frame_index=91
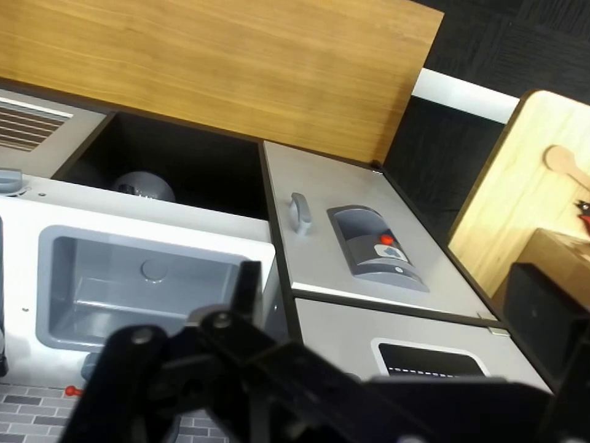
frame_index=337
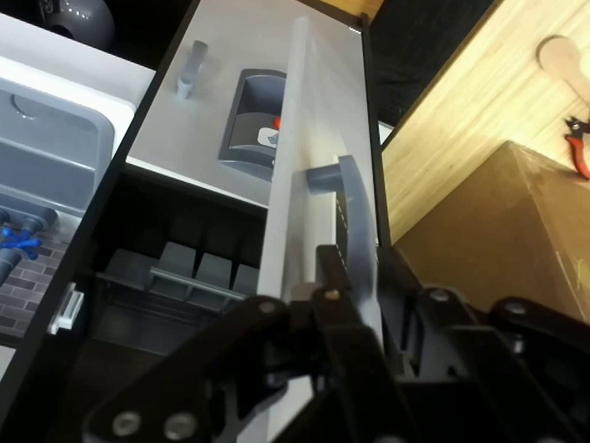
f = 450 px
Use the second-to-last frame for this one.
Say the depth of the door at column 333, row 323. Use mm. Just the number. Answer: 479
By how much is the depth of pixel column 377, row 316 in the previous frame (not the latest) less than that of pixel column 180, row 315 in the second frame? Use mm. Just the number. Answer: 90
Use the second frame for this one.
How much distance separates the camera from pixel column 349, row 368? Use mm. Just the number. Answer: 91
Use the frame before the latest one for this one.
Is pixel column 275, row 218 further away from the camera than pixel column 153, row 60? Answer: no
